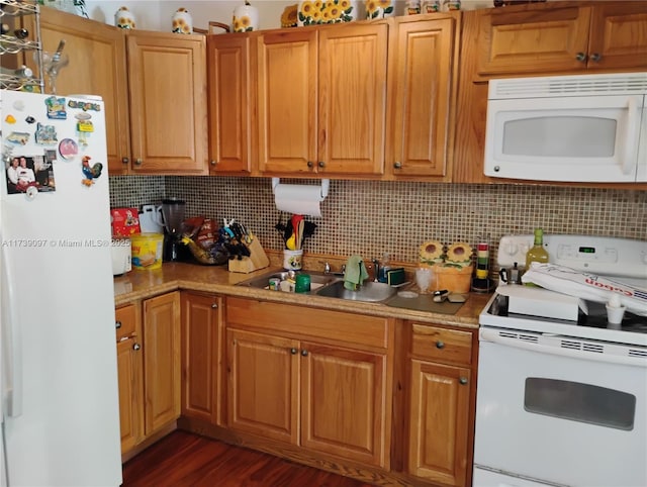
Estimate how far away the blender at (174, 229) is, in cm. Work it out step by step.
Edge pixels: (172, 197), (172, 261)
True span ≈ 39.1 cm
Span in the image = 261 - 197 = 64 px
Focal length ≈ 570 px
Distance = focal length * true span / span in the image = 570 * 39.1 / 64 = 348.2 cm
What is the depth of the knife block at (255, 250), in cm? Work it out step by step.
Edge pixels: (228, 261), (269, 261)
True span ≈ 22.5 cm
Span in the image = 269 - 228 = 41 px
Distance = focal length * true span / span in the image = 570 * 22.5 / 41 = 312.8 cm
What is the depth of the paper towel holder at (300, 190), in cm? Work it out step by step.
Edge pixels: (271, 188), (329, 189)
True span ≈ 30.7 cm
Span in the image = sqrt((329 - 271)^2 + (189 - 188)^2) = 58 px
Distance = focal length * true span / span in the image = 570 * 30.7 / 58 = 301.7 cm
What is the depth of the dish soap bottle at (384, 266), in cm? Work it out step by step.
Edge pixels: (385, 251), (382, 282)
True span ≈ 15.7 cm
Span in the image = sqrt((385 - 382)^2 + (282 - 251)^2) = 31 px
Distance = focal length * true span / span in the image = 570 * 15.7 / 31 = 288.7 cm
